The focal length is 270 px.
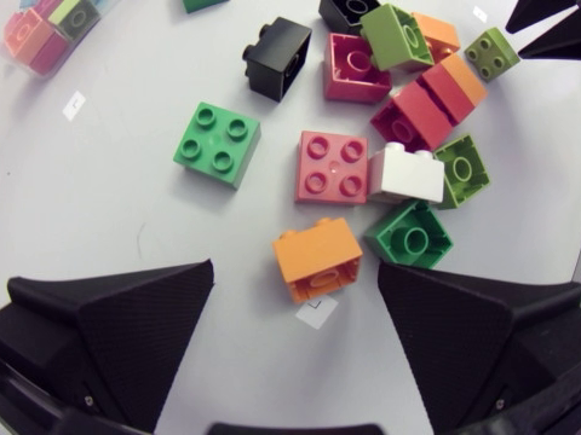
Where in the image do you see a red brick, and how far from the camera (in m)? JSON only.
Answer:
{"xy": [333, 166], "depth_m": 0.119}

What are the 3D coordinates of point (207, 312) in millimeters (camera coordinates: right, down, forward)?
(-43, 50, 133)

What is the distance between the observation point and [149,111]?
13.4cm

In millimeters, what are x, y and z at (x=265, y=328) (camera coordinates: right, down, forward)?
(-13, 58, 135)

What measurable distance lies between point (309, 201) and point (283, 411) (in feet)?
0.408

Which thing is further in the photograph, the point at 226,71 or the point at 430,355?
the point at 226,71

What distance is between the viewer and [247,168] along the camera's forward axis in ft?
0.447

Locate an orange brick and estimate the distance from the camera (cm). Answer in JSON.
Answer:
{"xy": [318, 259], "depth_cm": 10.3}

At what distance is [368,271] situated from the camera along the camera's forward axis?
0.139 meters

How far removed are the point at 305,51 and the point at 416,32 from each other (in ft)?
0.210

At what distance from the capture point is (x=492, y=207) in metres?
0.146

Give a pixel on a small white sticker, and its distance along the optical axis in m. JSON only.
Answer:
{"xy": [74, 104], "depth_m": 0.130}

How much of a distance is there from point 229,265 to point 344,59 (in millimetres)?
126

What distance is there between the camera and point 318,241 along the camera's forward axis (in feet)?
0.349

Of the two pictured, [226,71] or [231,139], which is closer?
[231,139]

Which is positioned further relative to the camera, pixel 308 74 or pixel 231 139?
pixel 308 74

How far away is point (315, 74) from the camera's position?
14.0 centimetres

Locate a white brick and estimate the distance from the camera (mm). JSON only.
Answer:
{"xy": [409, 175], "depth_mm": 110}

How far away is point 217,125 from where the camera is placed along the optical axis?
0.117 metres

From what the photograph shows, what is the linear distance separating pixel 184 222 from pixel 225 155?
0.143ft

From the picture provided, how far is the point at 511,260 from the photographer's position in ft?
0.480
